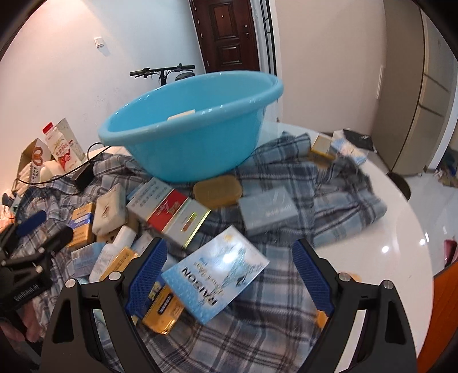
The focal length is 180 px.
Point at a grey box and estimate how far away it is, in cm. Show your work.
Location: (266, 211)
Edges: (242, 218), (294, 203)
Apparent span = √((294 − 242)² + (218 − 203)²) = 54 px
Physical span ≈ 6.3 cm
Depth = focal length × physical span ÷ apparent span = 180 × 6.3 ÷ 54 = 21.0 cm
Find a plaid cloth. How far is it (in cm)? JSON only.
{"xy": [266, 330], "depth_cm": 12.5}
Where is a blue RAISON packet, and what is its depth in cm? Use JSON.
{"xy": [215, 273], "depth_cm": 13.9}
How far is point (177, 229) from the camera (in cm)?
18.3
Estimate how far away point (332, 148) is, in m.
0.231
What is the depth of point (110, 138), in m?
0.157
